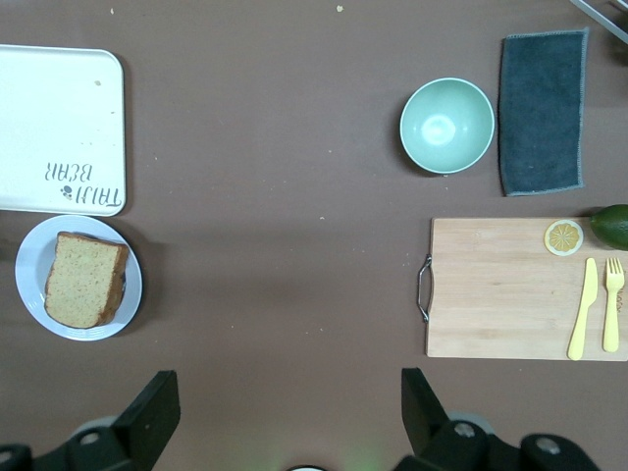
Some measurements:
### I'd like the distance from the camera to the spot at pixel (372, 37). Roughly is fine.
576 millimetres

### How far is the spot at pixel (577, 384) from me, looking through this camera? Roughly is fine.
637 millimetres

### Depth to the spot at pixel (213, 318), please. Roughly is fine.
666 millimetres

